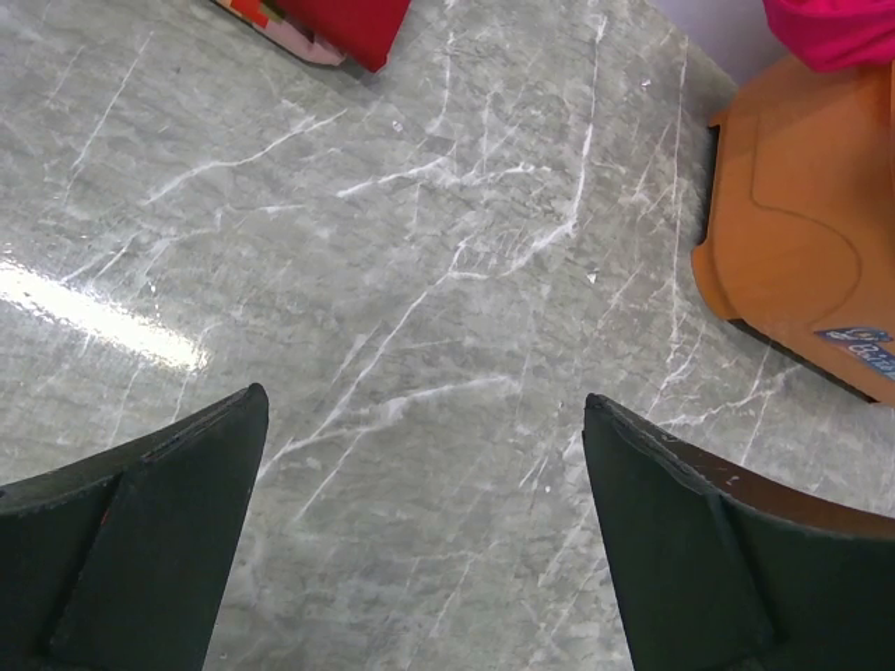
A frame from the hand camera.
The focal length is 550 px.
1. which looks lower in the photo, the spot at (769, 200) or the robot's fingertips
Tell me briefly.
The robot's fingertips are lower in the photo.
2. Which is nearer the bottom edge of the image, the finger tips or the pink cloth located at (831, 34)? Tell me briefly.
The finger tips are closer to the bottom edge than the pink cloth located at (831, 34).
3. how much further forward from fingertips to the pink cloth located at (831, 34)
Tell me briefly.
About 28.4 cm.
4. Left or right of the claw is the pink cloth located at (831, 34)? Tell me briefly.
I'd say right.
